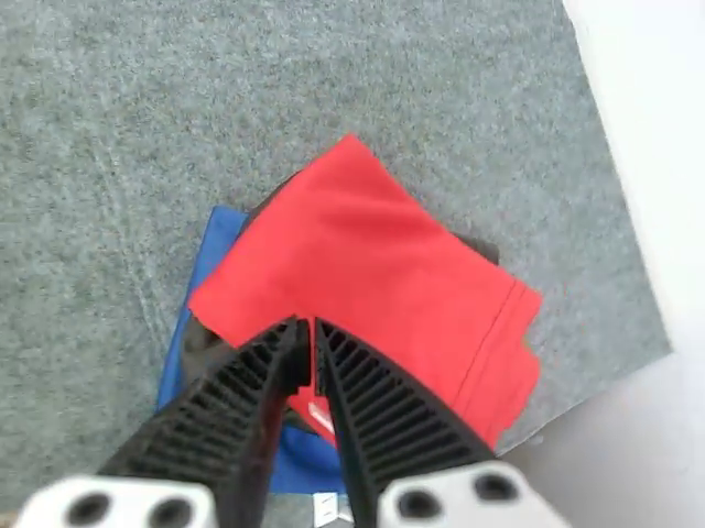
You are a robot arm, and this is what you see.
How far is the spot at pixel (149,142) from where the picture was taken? ~30.0 centimeters.
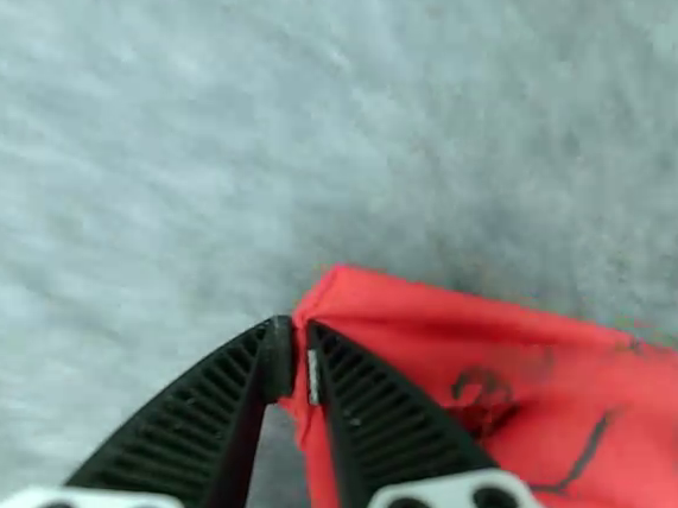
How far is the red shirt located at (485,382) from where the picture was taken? ~14.0 centimeters.
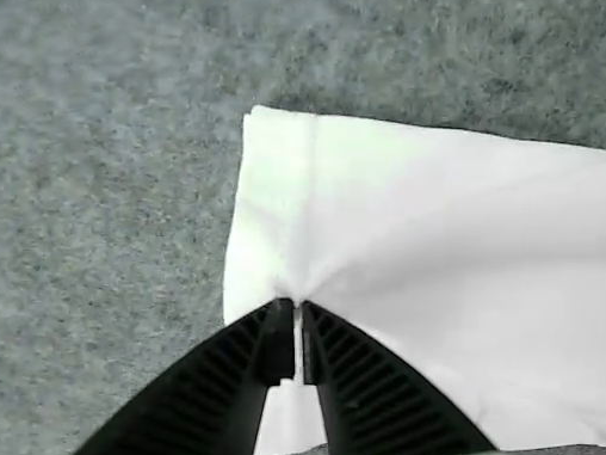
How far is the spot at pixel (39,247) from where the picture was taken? ~18.6 centimeters.
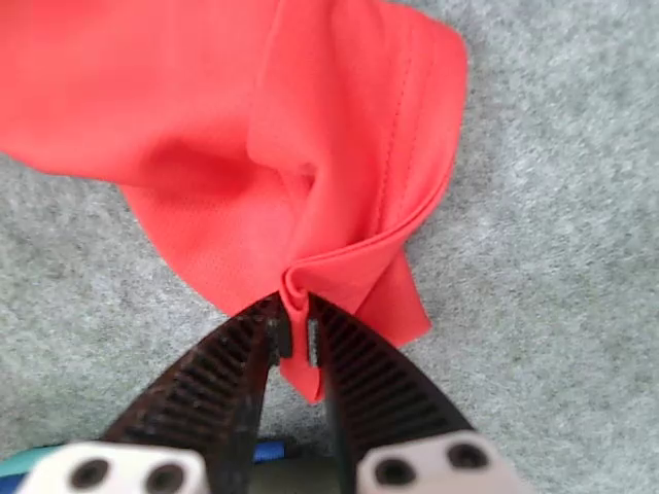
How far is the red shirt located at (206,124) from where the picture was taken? ~13.5 centimeters.
